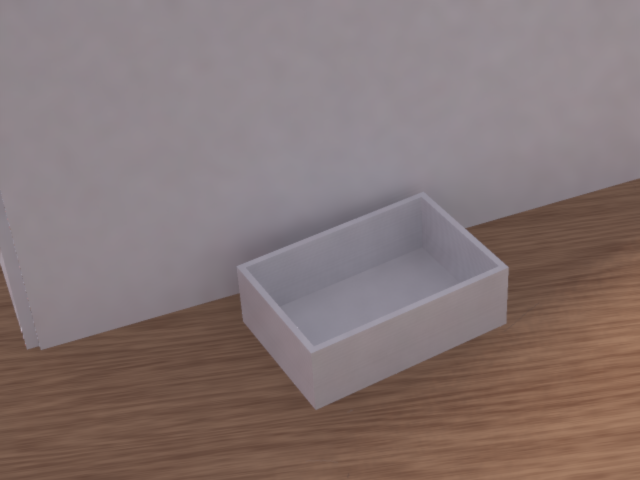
<question>Compute the depth of the tray at (x=368, y=288) in camera coordinates. I need it in millimetres. Tell me briefly.</question>
<answer>Somewhere near 716 millimetres.</answer>
<question>How much is the distance from the tray at (x=368, y=288) to the spot at (x=39, y=337) (millimetres)? Tell me briefly.</question>
<answer>Around 175 millimetres.</answer>
<question>Tell me how far it is between the spot at (x=371, y=3) and the spot at (x=385, y=97). I need it in millimetres. Tell me briefly.</question>
<answer>~56 millimetres</answer>
<question>please estimate depth for the spot at (x=632, y=22)
I need it in millimetres. Tell me briefly.</question>
<answer>The camera is 715 millimetres from the spot at (x=632, y=22).</answer>
